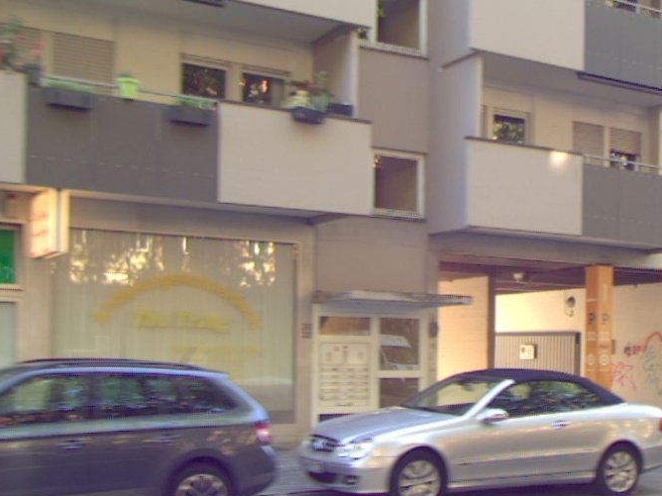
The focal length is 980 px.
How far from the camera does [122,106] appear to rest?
13460 mm

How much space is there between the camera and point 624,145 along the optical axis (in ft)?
65.0

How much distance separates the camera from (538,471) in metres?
10.6

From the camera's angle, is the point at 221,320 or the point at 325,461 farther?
the point at 221,320

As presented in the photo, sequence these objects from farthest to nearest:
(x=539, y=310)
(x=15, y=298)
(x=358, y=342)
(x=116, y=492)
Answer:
(x=539, y=310)
(x=358, y=342)
(x=15, y=298)
(x=116, y=492)

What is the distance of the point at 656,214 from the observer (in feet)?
58.6

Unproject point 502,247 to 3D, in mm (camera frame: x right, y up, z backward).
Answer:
(3211, 9, -18056)

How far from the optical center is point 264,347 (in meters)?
15.9

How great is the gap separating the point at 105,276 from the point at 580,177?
8221 millimetres

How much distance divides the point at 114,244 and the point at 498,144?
21.0 ft

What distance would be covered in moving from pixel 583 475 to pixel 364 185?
730 centimetres

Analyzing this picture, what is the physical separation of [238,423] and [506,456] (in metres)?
3.09

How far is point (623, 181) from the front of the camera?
57.8 ft

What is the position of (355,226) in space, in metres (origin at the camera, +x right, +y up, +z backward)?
(0.43, 0.35, -16.72)

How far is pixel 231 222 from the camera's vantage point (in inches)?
615

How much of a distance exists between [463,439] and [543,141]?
9.86 meters

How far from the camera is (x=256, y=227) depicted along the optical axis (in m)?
15.8

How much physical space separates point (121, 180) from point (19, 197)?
6.01ft

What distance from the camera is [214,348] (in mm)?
15448

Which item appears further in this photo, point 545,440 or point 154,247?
point 154,247

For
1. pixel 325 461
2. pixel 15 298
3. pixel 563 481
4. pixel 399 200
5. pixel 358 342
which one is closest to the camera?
pixel 325 461

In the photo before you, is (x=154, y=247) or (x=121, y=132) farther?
(x=154, y=247)

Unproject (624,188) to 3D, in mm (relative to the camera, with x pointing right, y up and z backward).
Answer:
(5351, 1043, -17608)
